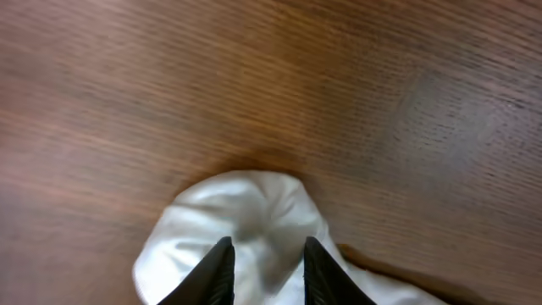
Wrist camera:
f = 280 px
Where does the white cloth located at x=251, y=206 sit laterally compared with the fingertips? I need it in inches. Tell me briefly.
0.3 inches left or so.

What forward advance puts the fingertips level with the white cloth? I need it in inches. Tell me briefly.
The white cloth is 0.7 inches ahead.

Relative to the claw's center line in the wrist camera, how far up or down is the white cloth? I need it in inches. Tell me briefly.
Moving 0.2 inches up aligns it.

